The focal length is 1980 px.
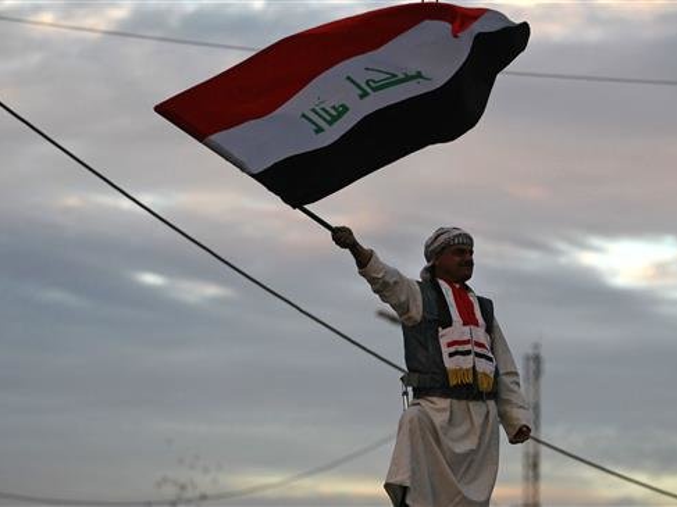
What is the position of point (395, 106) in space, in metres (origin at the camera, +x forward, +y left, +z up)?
(14.04, -0.40, 1.04)

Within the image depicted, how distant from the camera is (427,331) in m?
13.2

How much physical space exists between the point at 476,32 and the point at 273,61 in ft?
5.00

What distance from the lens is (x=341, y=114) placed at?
13.9 meters

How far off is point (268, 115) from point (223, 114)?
332 mm

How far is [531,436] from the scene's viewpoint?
13775 mm

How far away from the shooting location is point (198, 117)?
13.6 meters

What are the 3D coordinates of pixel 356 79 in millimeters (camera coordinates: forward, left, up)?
(14117, -129, 1236)

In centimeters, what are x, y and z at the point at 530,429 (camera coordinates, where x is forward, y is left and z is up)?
(1355, -131, -121)

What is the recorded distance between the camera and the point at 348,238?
494 inches

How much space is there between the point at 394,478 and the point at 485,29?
11.8 feet

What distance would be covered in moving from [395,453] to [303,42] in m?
3.20

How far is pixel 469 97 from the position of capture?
47.0ft

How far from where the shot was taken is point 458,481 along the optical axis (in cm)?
1298

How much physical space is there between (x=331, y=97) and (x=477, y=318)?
193 cm

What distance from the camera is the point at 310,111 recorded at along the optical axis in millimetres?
13878

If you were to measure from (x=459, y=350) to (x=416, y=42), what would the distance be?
253 centimetres

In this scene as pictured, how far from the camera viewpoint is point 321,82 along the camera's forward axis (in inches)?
553
